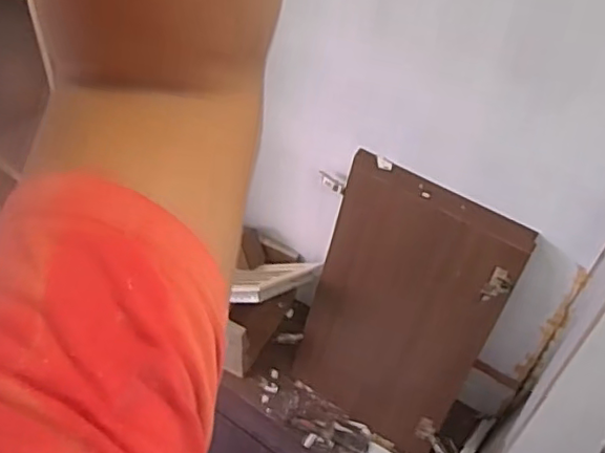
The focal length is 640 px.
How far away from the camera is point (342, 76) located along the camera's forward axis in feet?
4.194

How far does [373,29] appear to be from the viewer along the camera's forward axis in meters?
1.176

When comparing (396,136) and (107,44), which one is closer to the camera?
(107,44)

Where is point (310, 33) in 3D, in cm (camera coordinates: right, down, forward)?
(1.5, -38.7, 128.0)

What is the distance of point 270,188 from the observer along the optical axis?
161.4cm

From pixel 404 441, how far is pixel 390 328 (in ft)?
0.977

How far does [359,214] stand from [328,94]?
265 millimetres

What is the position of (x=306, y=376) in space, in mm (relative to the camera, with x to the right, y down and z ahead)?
(9, 386, 1631)

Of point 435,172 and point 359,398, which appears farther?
point 359,398

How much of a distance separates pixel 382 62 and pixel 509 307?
23.23 inches

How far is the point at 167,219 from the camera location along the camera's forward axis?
0.756 ft

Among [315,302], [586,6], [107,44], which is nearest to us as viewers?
[107,44]

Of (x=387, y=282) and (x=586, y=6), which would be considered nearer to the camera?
(x=586, y=6)

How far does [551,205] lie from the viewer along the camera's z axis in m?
1.158

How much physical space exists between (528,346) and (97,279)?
4.445ft

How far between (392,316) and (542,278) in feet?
1.123

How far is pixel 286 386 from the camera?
1.651 metres

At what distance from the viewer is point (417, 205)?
4.272ft

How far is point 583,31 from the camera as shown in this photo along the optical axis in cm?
97.3

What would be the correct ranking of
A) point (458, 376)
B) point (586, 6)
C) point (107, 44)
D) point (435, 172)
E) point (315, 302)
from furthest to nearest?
point (315, 302)
point (458, 376)
point (435, 172)
point (586, 6)
point (107, 44)

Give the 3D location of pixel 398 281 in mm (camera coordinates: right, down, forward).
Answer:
(211, 121, 1409)

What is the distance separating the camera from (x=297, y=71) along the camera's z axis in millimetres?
1367

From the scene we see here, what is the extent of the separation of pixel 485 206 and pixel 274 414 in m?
0.753
